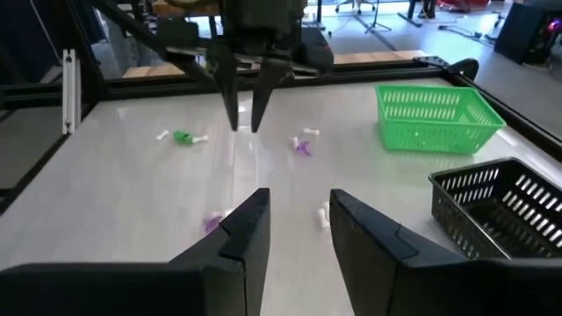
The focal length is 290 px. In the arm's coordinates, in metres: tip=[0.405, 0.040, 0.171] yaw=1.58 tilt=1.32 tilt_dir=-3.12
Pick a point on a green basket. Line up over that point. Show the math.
Green basket: at (445, 106)
Going straight down, the gripper lands: below the picture
Error right in the picture ~ 0.250 m
Error up in the picture ~ 0.342 m
Picture right, in the arm's axes = (cos(yaw), sin(yaw)) = (cos(1.58), sin(1.58)) = (-0.009, 1.000)
Picture up, in the arm's axes = (-sin(yaw), cos(yaw)) = (-1.000, -0.009)
Move = error right * picture right + error up * picture up = 0.250 * (-0.009, 1.000) + 0.342 * (-1.000, -0.009) = (-0.344, 0.247) m
New position = tip + move = (0.405, 0.040) + (-0.344, 0.247) = (0.061, 0.287) m
Distance to move = sqrt((-0.344)**2 + 0.247**2) = 0.423 m
Lined up already (within 0.02 m)? 0.423 >= 0.02, so no
